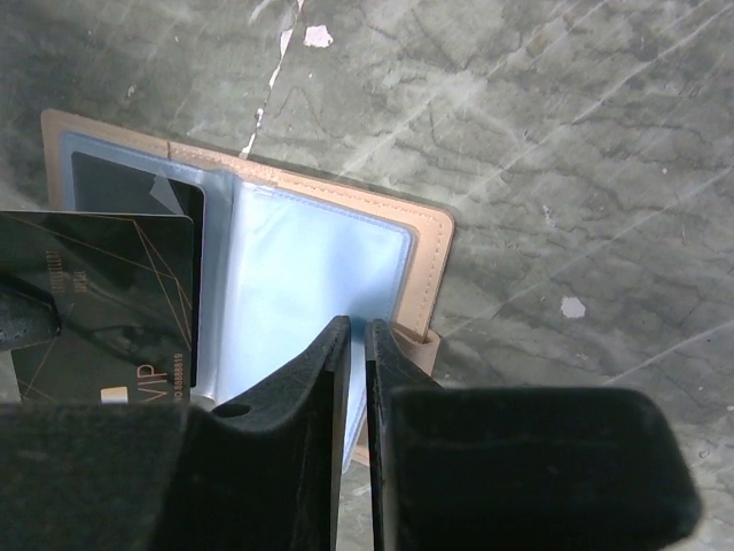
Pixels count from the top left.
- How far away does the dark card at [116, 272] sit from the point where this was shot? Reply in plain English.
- Estimated at 154 millimetres.
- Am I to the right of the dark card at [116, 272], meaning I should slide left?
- yes
